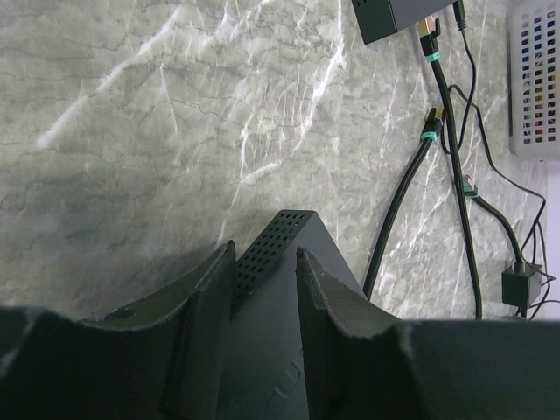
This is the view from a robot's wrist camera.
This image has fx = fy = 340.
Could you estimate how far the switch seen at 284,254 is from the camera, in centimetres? 16.2 centimetres.
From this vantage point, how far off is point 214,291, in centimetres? 10.7 centimetres.
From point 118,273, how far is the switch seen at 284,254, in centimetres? 7.2 centimetres.
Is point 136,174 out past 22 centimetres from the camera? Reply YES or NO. NO.
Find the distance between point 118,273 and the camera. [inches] 5.1 inches.
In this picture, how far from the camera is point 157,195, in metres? 0.140 metres.
